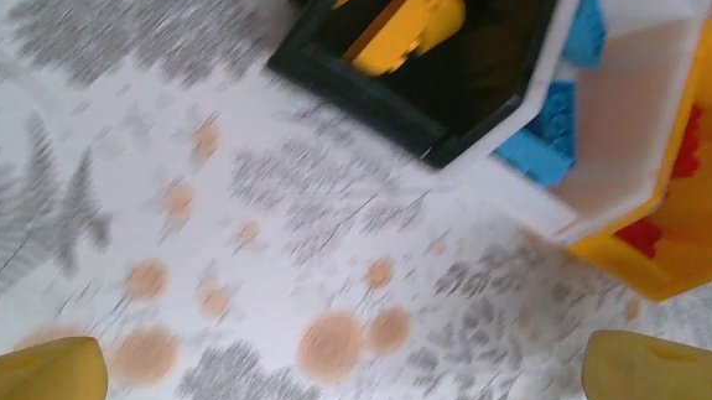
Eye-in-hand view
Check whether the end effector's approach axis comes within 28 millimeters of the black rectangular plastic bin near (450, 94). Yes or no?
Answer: No
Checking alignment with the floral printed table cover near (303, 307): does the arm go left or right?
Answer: Left
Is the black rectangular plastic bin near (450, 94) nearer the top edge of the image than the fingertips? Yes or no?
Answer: Yes
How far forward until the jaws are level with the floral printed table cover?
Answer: 154 millimeters
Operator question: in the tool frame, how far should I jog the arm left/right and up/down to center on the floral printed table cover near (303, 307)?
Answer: Left 21 millimeters, down 121 millimeters
